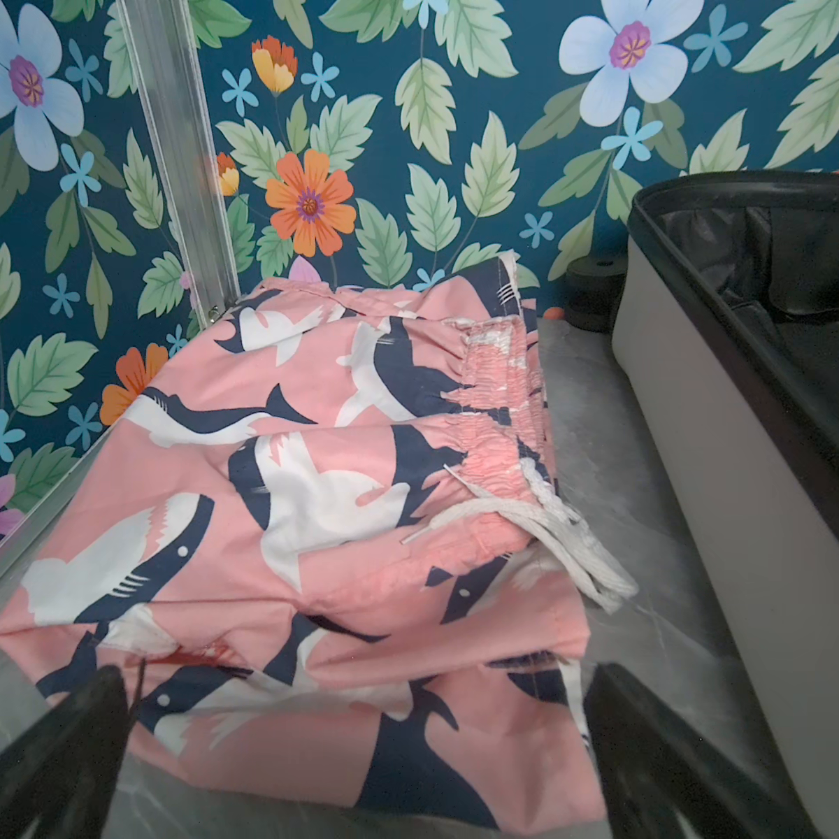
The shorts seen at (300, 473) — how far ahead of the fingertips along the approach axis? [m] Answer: 0.127
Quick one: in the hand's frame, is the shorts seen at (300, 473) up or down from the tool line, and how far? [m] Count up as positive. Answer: -0.032
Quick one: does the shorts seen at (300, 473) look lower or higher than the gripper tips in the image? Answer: higher
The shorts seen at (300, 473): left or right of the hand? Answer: left
